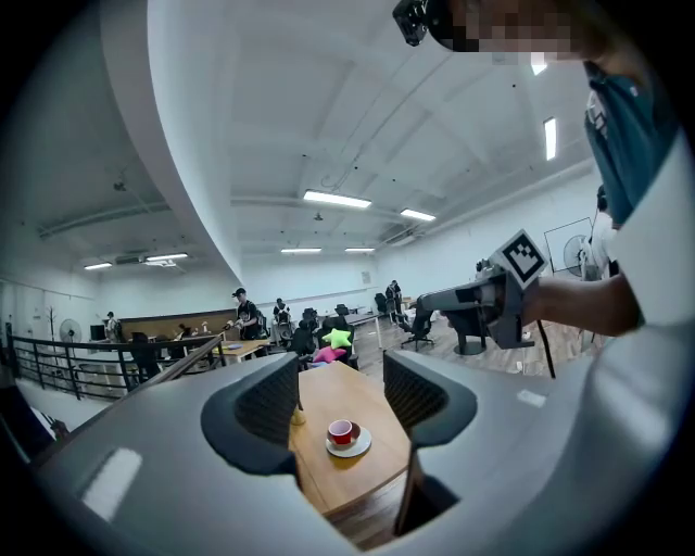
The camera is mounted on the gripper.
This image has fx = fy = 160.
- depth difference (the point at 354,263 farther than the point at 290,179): 13.9 feet
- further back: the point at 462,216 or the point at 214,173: the point at 462,216
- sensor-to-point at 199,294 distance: 14.7 feet
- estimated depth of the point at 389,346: 11.6 feet
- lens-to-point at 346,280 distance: 22.4 feet
